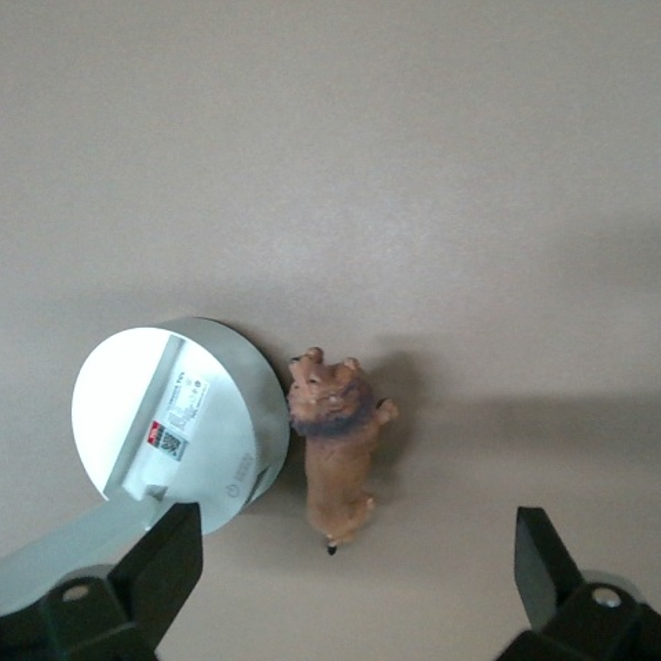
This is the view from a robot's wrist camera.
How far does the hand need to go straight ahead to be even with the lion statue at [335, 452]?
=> Roughly 65 mm.
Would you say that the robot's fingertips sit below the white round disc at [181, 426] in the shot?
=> Yes.
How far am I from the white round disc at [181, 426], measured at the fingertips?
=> Roughly 164 mm.
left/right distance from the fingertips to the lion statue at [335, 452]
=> Left 14 mm.
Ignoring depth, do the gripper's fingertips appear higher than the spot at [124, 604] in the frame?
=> Yes.
